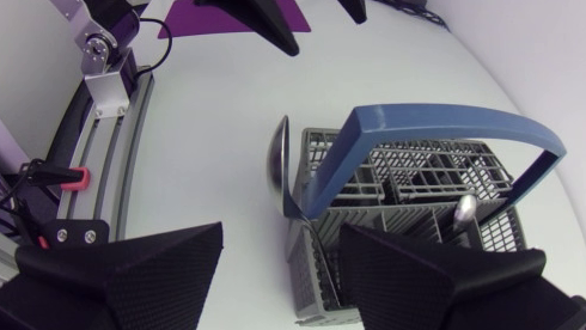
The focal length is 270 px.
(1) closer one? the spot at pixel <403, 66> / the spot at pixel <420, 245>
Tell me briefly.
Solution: It's the spot at pixel <420, 245>.
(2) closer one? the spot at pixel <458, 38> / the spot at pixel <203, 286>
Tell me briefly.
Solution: It's the spot at pixel <203, 286>.
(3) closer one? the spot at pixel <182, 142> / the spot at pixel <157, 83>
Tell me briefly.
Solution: It's the spot at pixel <182, 142>.
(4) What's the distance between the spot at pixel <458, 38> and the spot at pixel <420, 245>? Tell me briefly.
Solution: About 98.0 cm.
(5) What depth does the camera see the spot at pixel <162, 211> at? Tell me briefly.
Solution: That's 29.0 cm.
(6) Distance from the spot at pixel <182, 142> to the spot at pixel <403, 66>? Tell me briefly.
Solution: Roughly 48.5 cm in a straight line.
